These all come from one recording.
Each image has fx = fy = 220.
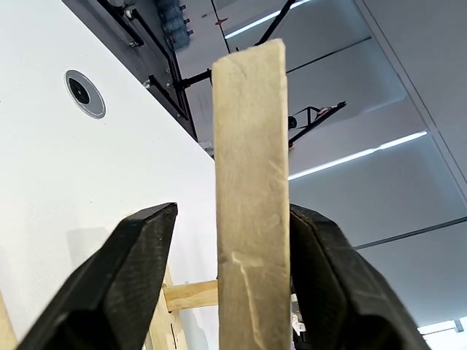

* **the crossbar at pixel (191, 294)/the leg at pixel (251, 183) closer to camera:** The leg
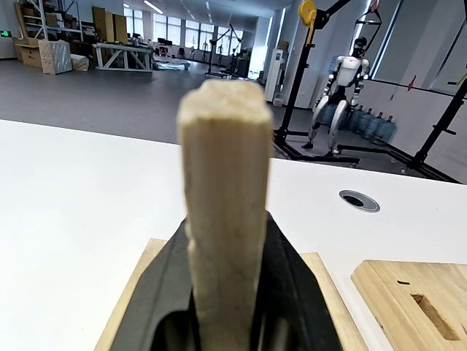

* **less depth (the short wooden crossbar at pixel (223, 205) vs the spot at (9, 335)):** The short wooden crossbar at pixel (223, 205)
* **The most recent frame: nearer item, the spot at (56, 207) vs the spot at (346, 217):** The spot at (56, 207)
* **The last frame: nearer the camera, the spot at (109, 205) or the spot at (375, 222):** The spot at (109, 205)
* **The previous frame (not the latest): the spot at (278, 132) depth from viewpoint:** 7.1cm
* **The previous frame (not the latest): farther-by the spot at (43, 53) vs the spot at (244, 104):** 15.6cm
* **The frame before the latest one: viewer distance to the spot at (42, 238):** 17.3cm
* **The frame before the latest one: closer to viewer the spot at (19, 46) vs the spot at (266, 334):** The spot at (266, 334)
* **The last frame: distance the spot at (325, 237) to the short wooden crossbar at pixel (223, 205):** 23.8cm
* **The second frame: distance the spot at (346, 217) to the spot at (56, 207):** 33.8cm
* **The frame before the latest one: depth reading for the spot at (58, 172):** 20.5cm
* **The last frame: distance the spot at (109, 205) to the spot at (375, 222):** 33.1cm
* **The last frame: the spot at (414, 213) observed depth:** 33.8cm
